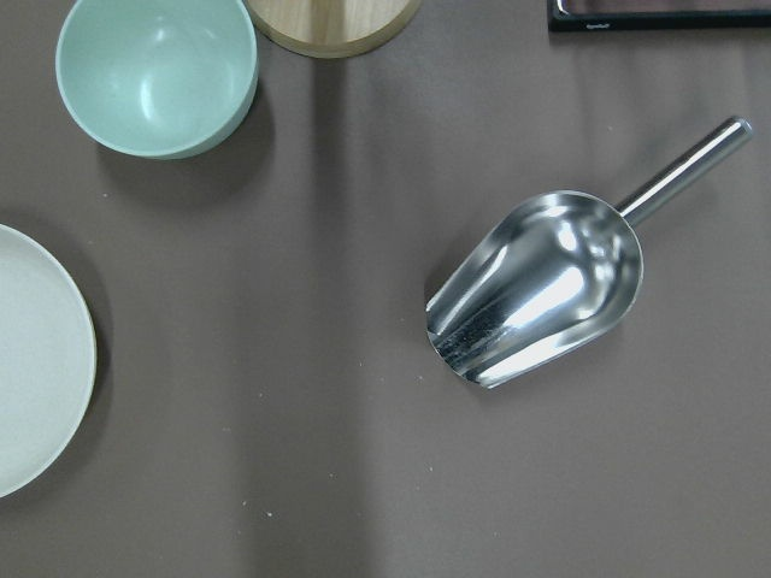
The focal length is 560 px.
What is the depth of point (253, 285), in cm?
40.5
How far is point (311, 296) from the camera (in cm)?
40.3
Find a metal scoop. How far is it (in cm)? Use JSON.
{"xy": [542, 301], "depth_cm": 36.8}
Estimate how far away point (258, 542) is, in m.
0.39
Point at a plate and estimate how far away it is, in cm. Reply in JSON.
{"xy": [31, 361], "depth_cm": 40.8}
